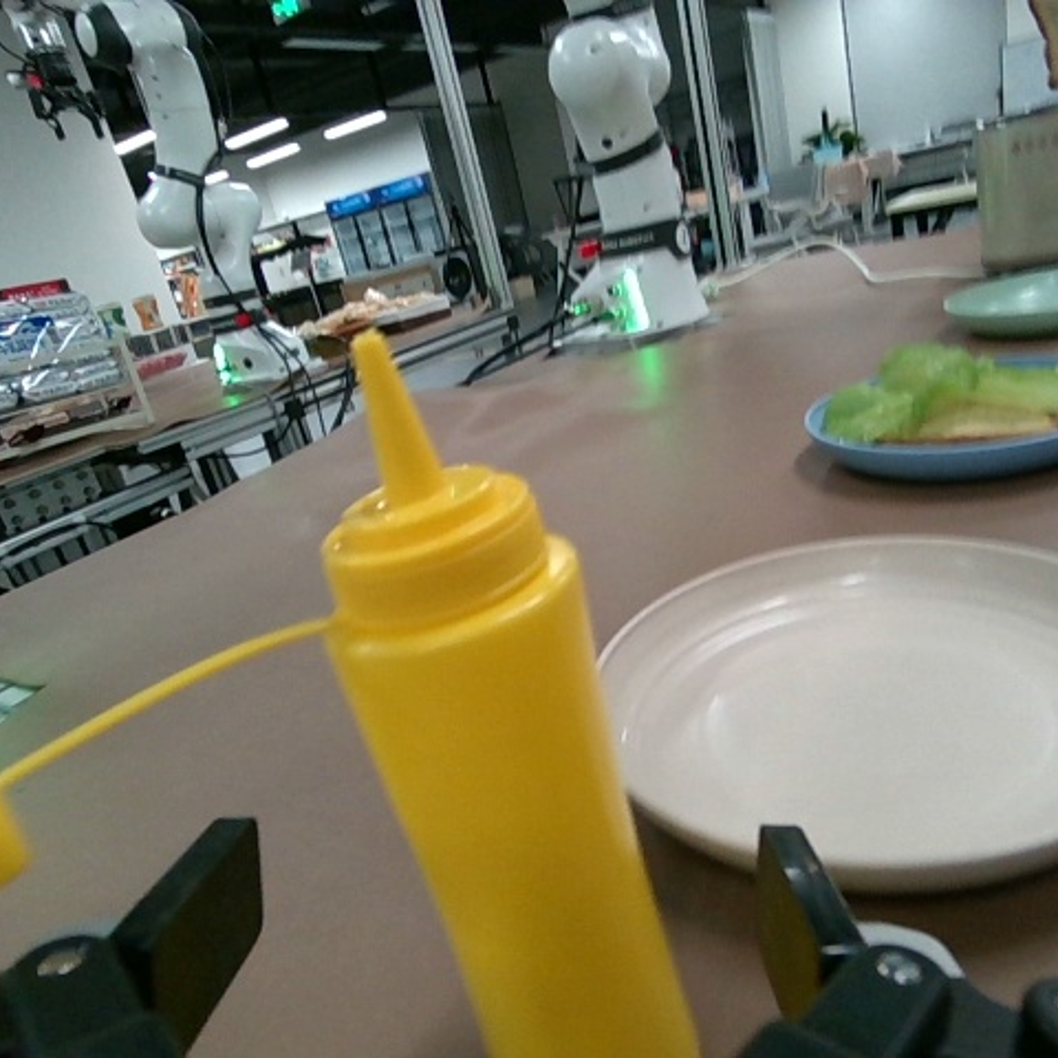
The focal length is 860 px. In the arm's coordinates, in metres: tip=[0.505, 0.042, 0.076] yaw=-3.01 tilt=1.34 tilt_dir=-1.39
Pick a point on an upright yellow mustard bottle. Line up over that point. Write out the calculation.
Upright yellow mustard bottle: pixel (490, 763)
Where the gripper would land: (515, 843)
Gap right in the image ≈ 0.005 m, after correcting for the viewing angle (in raw pixels, the point is left of the landing spot)
Gap up in the image ≈ -0.019 m, after correcting for the viewing angle (in raw pixels, the point is above the landing spot)
Image right, in the arm's axes = (cos(yaw), sin(yaw)) = (cos(-3.01), sin(-3.01)) = (-0.991, -0.131)
Image up, in the arm's axes = (-sin(yaw), cos(yaw)) = (0.131, -0.991)
Move = gap right × image right + gap up × image up = 0.005 × (-0.991, -0.131) + (-0.019) × (0.131, -0.991) = (-0.007, 0.018) m
New position = tip + move = (0.505, 0.042) + (-0.007, 0.018) = (0.498, 0.060) m
Distance to move = √((-0.007)² + 0.018²) = 0.019 m
Lined up already (within 0.02 m)? 0.019 < 0.02, so yes
